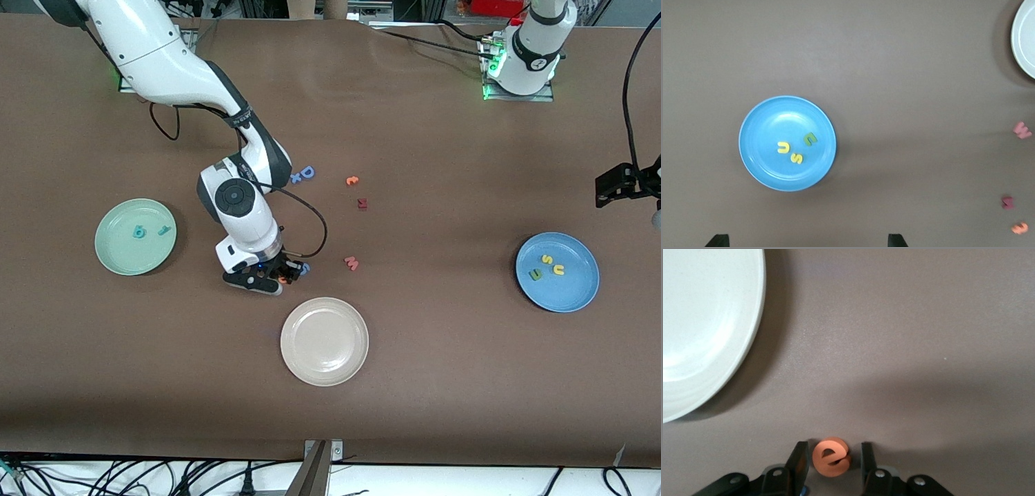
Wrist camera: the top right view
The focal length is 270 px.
1. So how far away from us is the blue plate at (x=765, y=123) in this picture? (Unit: mm) Roughly is fine.
556 mm
2. In this picture, the blue plate at (x=765, y=123) is left of the gripper or right?
Left
3. Relative to the claw's center line in the wrist camera, how far up or down is the blue plate at (x=765, y=123)? (Unit: mm) Roughly is fine.
Up 60 mm
